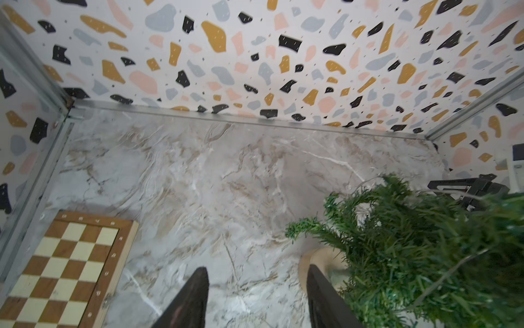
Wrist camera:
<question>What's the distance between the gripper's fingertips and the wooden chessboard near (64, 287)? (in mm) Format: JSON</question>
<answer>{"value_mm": 362}</answer>
